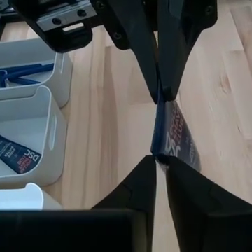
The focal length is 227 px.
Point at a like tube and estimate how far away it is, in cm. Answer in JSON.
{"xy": [13, 152], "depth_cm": 36.0}
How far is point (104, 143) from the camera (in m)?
0.374
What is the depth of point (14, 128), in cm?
39.7
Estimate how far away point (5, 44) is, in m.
0.431
